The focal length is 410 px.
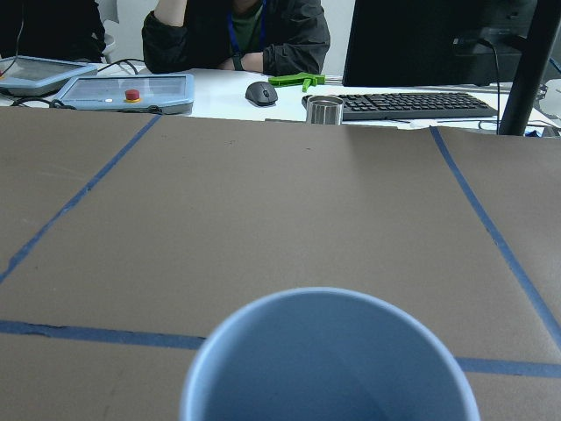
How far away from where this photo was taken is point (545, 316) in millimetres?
290

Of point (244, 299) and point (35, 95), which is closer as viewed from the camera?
point (244, 299)

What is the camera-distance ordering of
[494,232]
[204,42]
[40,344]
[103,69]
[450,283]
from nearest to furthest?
[40,344] < [450,283] < [494,232] < [103,69] < [204,42]

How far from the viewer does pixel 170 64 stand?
3.783 ft

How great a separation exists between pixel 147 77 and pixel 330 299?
0.997 meters

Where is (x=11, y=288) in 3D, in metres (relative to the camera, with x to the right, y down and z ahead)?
(-0.196, 0.058, 0.293)

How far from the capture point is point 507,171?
48.7 centimetres

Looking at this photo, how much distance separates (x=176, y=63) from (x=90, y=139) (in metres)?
0.719

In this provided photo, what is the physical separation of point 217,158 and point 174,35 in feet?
2.552

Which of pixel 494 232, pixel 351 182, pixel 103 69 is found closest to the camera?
pixel 494 232

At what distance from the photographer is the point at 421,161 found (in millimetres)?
499

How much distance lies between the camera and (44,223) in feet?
1.196

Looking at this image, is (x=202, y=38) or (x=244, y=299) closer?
(x=244, y=299)

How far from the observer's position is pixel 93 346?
0.835ft

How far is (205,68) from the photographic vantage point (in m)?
1.230

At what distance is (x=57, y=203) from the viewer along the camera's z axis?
39.3 cm

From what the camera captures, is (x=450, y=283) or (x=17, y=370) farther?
(x=450, y=283)

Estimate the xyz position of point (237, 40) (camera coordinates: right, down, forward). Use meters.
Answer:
(-0.135, -0.512, 1.233)

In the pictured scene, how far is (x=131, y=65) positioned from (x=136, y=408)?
44.49 inches

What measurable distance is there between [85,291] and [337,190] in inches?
10.16

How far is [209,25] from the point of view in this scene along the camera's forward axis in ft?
3.903

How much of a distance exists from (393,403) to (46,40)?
1705 millimetres

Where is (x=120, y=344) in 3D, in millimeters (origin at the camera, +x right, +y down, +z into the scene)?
(-102, 85, 256)
